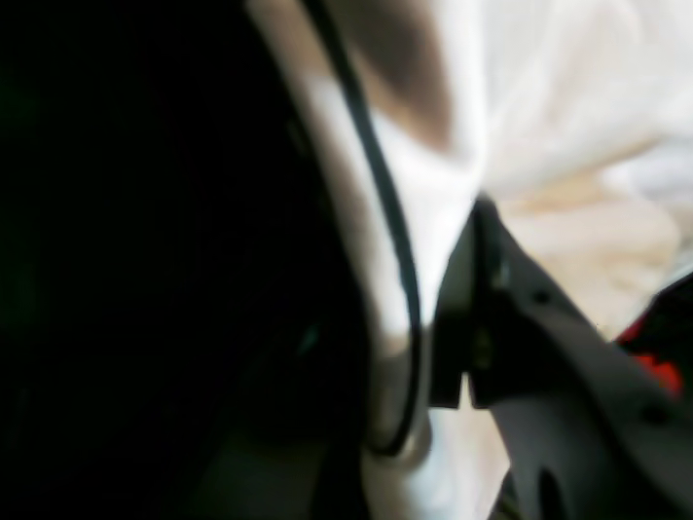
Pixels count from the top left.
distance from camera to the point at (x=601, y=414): 5.9 cm
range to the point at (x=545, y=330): 7.2 cm
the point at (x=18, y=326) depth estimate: 10.0 cm
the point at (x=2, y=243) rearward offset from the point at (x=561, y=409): 2.6 cm
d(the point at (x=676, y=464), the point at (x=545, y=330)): 2.5 cm
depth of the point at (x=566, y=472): 6.8 cm
